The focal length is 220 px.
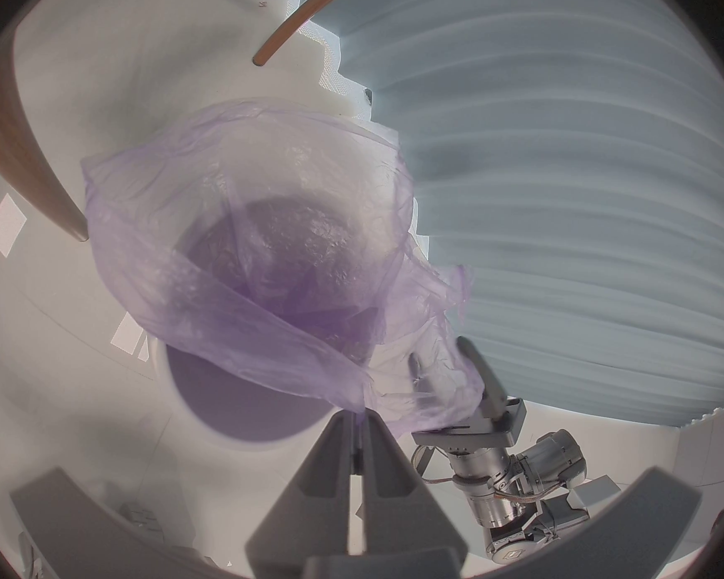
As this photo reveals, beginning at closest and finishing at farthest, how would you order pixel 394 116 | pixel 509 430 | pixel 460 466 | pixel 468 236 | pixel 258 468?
pixel 509 430 < pixel 460 466 < pixel 258 468 < pixel 394 116 < pixel 468 236

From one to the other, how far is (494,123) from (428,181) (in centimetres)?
25.6

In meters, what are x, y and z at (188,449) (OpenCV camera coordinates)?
(-0.317, 0.291, 0.261)

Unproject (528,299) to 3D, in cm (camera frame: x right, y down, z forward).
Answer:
(71.9, 3.4, 80.7)

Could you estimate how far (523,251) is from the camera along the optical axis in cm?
68.9

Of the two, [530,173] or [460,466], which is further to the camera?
[530,173]

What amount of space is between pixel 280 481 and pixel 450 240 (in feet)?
3.387

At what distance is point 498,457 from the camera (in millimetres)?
137

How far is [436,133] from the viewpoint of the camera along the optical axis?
0.546 metres

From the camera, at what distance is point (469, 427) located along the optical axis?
15.3cm

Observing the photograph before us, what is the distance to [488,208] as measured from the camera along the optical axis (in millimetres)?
652

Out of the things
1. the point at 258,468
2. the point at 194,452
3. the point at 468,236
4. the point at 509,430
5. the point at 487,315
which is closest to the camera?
the point at 509,430

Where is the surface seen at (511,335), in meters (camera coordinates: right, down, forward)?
(0.837, 0.246, 1.059)

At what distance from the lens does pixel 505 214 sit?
24.41 inches

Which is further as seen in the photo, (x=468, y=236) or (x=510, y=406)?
(x=468, y=236)

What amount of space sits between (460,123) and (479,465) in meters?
0.702

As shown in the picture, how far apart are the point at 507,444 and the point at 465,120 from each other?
2.200ft

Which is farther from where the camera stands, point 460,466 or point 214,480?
point 214,480

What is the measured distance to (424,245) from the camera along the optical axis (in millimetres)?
947

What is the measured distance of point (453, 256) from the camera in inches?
34.63

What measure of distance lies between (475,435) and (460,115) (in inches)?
25.49

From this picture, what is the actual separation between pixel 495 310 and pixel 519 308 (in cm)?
12.9

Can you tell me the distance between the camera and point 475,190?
2.066 feet
